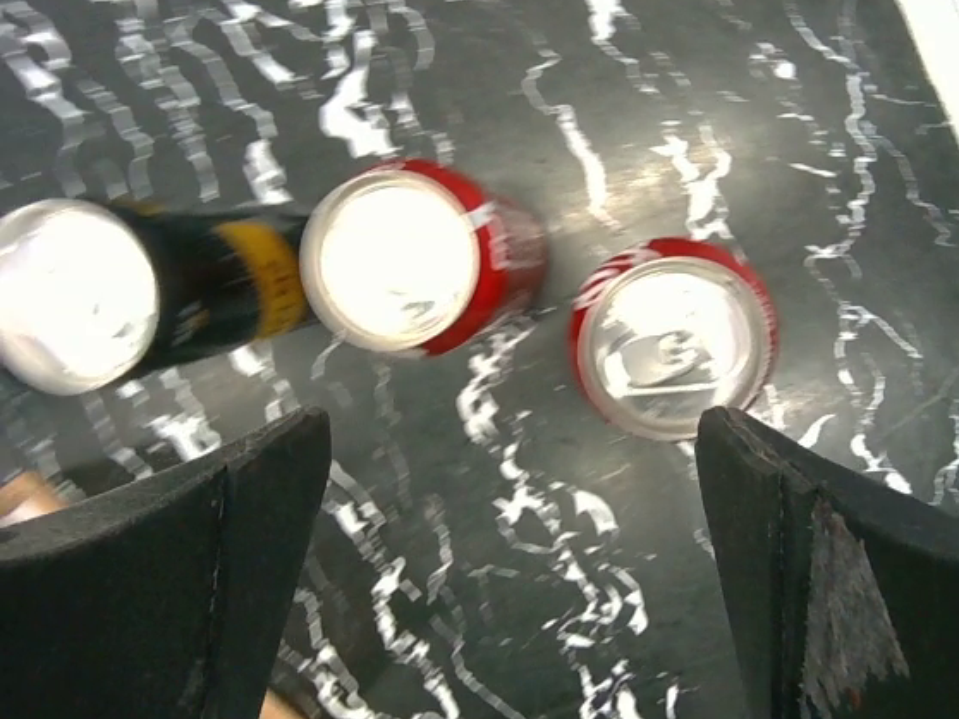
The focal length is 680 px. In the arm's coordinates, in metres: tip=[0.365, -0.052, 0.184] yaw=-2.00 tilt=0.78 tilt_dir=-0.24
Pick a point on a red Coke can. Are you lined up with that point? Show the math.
Red Coke can: pixel (418, 258)
Spot straight below the gripper: (590, 337)
Offset right in the picture ≈ -0.041 m
Offset up in the picture ≈ 0.035 m
Picture right, in the arm's axes = (cos(yaw), sin(yaw)) = (cos(-2.00), sin(-2.00)) = (-0.416, -0.909)
Picture up, in the arm's axes = (-sin(yaw), cos(yaw)) = (0.909, -0.416)
Move = offset right × picture right + offset up × picture up = -0.041 × (-0.416, -0.909) + 0.035 × (0.909, -0.416) = (0.049, 0.023) m
Target = tip + move = (0.365, -0.052) + (0.049, 0.023) = (0.414, -0.029) m
Length of the move = √(0.049² + 0.023²) = 0.054 m
Lined up (within 0.02 m)? 0.054 ≥ 0.02, so no
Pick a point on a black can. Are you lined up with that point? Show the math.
Black can: pixel (121, 288)
Spot straight below the gripper: (590, 337)
Offset right in the picture ≈ -0.116 m
Offset up in the picture ≈ 0.026 m
Picture right, in the arm's axes = (cos(yaw), sin(yaw)) = (cos(-2.00), sin(-2.00)) = (-0.416, -0.909)
Picture up, in the arm's axes = (-sin(yaw), cos(yaw)) = (0.909, -0.416)
Move = offset right × picture right + offset up × picture up = -0.116 × (-0.416, -0.909) + 0.026 × (0.909, -0.416) = (0.072, 0.095) m
Target = tip + move = (0.365, -0.052) + (0.072, 0.095) = (0.437, 0.043) m
Length of the move = √(0.072² + 0.095²) = 0.119 m
Lined up (within 0.02 m)? 0.119 ≥ 0.02, so no
